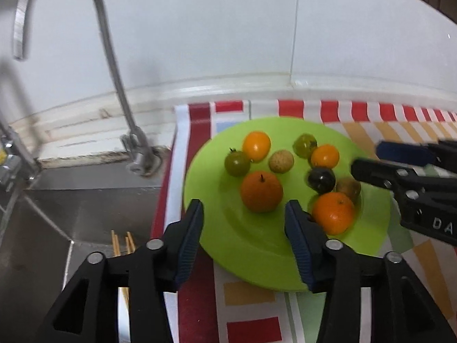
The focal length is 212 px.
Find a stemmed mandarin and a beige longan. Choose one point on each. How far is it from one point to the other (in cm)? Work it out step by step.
Stemmed mandarin: pixel (261, 191), depth ~ 18.3 cm
Beige longan: pixel (281, 161), depth ~ 22.5 cm
Gap in the image plane ~ 3.4 cm
Depth gap = 22.5 - 18.3 = 4.2 cm
Straight-line distance = sqrt(gap in the image plane**2 + depth gap**2) = sqrt(3.4**2 + 4.2**2) = 5.4 cm
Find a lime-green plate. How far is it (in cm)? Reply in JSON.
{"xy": [256, 247], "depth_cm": 16.7}
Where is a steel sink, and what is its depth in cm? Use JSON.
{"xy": [74, 210], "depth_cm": 21.4}
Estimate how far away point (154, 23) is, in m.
0.23
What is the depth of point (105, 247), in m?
0.18
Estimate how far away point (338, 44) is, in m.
0.28
